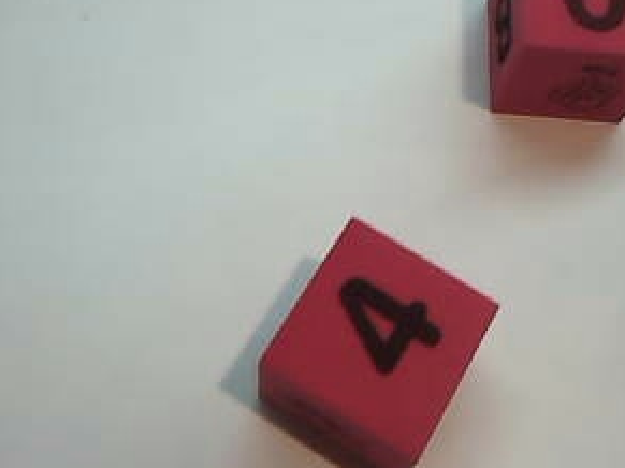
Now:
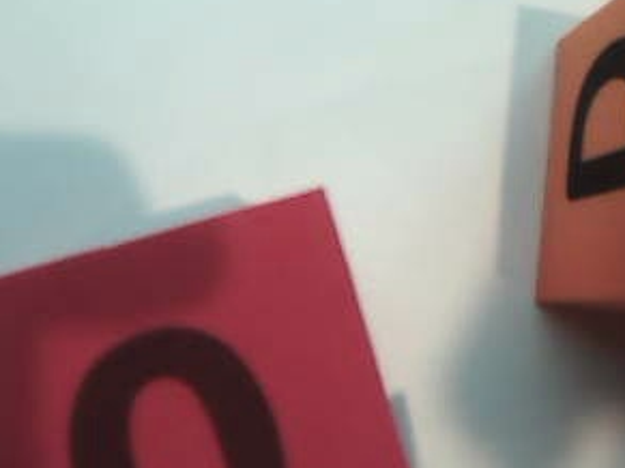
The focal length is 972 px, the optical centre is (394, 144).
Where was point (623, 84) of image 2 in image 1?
out of view
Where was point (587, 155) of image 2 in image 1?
out of view
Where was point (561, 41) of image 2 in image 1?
out of view
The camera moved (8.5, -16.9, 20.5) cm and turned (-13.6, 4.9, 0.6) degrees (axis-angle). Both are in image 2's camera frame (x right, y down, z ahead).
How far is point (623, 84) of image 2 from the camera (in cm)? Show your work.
Same point in image 1: out of view, so can't triangulate
Depth by eye ≈ 15.2 cm
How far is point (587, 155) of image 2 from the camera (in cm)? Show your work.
Same point in image 1: out of view, so can't triangulate
Depth by eye ≈ 16.1 cm
